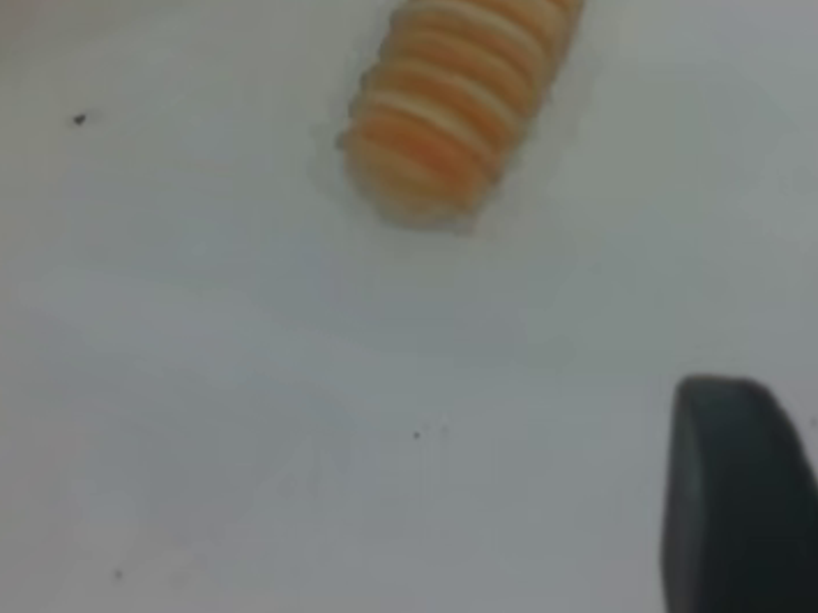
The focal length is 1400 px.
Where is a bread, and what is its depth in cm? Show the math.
Location: (455, 88)
Edges: (392, 17), (545, 93)
Size in pixels = sqrt((545 - 392)^2 + (93 - 17)^2) = 171 px
Physical size: about 6.2 cm
Depth = focal length * physical size / size in pixels = 1400 * 6.2 / 171 = 50.8 cm
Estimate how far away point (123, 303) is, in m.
0.496
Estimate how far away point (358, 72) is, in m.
0.546
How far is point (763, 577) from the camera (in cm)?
9.0
